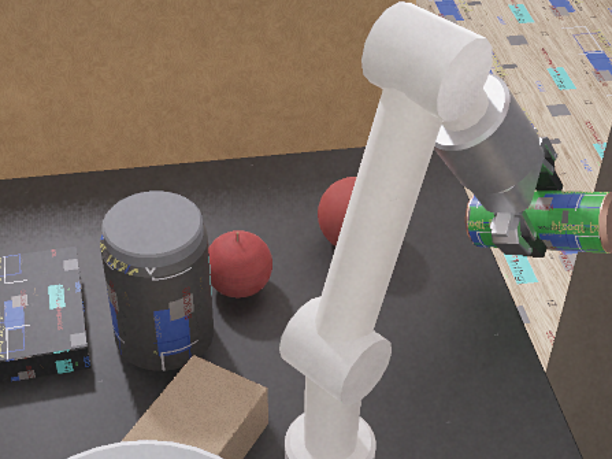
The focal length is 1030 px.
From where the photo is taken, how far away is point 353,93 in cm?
134.5

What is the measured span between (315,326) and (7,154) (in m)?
0.72

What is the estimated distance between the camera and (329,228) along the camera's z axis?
39.19 inches

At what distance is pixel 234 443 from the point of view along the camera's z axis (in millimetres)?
812

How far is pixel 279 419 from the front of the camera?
2.865ft

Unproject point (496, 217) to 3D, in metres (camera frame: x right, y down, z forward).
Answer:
(0.160, -0.010, 0.873)

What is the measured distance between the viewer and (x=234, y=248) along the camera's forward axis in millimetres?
945

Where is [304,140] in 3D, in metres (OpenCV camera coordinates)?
(-0.002, -0.119, 1.382)

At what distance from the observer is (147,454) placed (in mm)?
721

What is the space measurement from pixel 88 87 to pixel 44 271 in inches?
14.88

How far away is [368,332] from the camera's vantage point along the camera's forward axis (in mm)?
722

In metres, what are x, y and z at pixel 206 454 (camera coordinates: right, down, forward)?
(-0.069, 0.154, 0.708)

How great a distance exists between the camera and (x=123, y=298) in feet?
2.79

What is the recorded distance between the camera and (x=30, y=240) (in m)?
1.03
